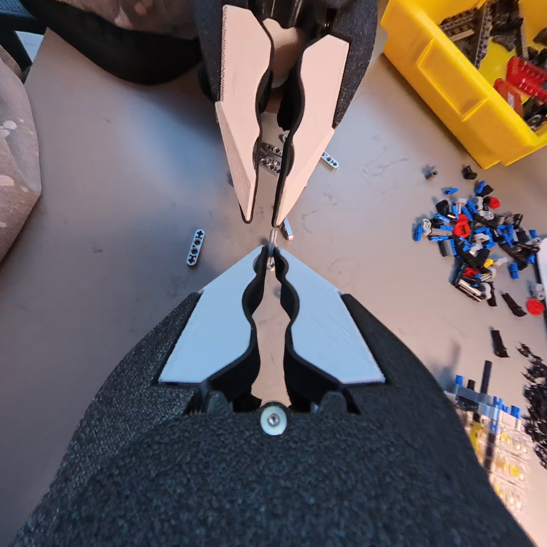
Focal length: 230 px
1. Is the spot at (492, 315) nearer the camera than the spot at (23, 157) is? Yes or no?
no
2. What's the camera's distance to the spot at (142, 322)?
around 17.2 centimetres
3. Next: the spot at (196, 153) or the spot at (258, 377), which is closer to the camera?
the spot at (258, 377)
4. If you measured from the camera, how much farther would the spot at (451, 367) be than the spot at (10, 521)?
around 6.5 centimetres
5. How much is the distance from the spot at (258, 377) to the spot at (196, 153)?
around 20.2 centimetres
